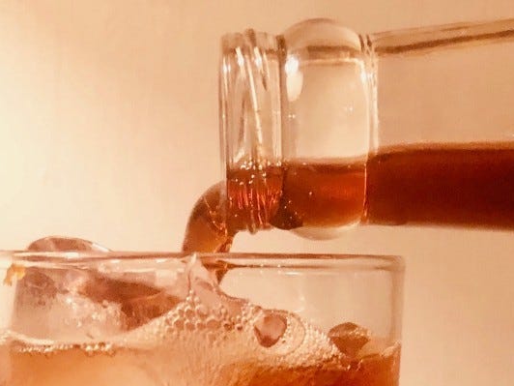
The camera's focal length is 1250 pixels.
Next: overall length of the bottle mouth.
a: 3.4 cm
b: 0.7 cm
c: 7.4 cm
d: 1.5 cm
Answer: a
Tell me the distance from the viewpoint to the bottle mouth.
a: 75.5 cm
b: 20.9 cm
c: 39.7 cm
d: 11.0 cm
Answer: b
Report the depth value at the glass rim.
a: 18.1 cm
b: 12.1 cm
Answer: a
